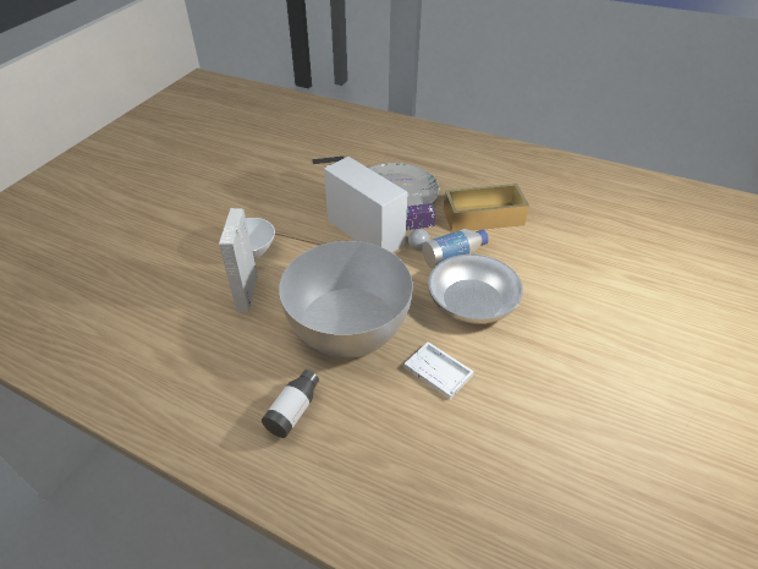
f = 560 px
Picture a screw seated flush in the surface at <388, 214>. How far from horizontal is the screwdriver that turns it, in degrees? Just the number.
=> 0
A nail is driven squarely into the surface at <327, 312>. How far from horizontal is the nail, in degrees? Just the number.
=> 90
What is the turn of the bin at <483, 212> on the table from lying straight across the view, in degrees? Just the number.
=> 8
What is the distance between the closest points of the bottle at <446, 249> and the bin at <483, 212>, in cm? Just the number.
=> 3.9
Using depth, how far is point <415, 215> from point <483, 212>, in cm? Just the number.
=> 13.7
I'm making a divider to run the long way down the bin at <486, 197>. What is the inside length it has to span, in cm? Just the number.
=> 14.0
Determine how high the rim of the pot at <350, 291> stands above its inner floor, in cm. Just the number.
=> 9.2
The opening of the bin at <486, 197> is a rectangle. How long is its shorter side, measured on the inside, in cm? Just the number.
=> 6.6
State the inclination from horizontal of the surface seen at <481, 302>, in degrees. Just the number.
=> 0
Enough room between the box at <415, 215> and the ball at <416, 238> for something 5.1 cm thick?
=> No
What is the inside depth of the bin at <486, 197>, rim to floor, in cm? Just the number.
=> 4.3
